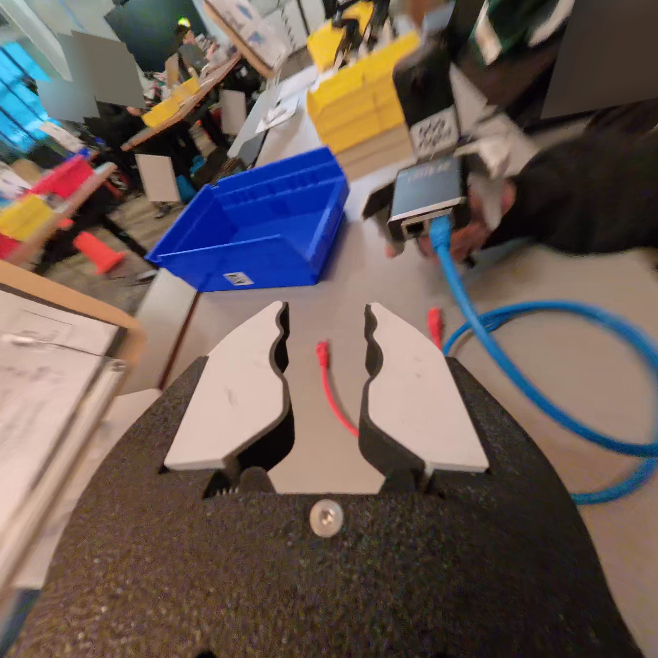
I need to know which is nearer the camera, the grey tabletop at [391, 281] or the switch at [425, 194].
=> switch
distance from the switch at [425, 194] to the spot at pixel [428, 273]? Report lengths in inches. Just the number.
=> 6.4
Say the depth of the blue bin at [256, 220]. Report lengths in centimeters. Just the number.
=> 58.2
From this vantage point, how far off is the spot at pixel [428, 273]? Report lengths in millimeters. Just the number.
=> 344
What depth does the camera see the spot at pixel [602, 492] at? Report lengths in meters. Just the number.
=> 0.179
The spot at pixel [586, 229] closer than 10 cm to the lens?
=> no
